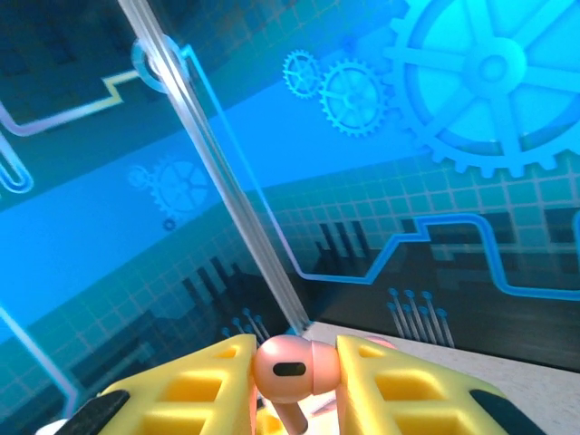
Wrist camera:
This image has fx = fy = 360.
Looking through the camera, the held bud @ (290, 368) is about 0.083 m away.
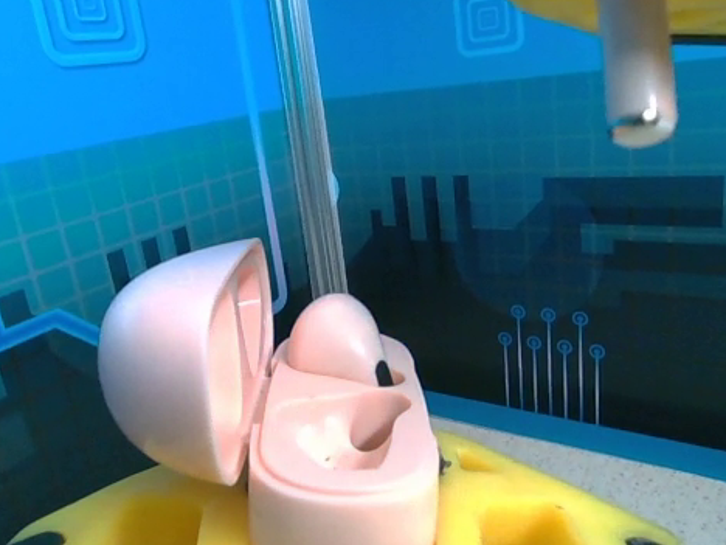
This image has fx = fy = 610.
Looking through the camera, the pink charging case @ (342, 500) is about 0.062 m away.
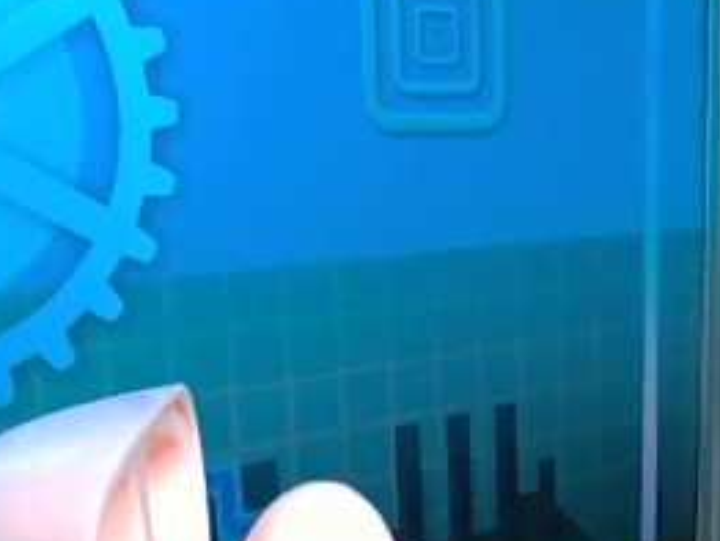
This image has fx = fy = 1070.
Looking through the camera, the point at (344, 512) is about 0.090 m away.
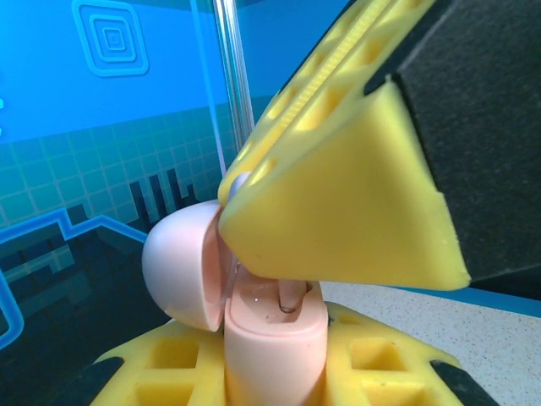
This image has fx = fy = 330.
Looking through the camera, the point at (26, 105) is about 0.449 m away.
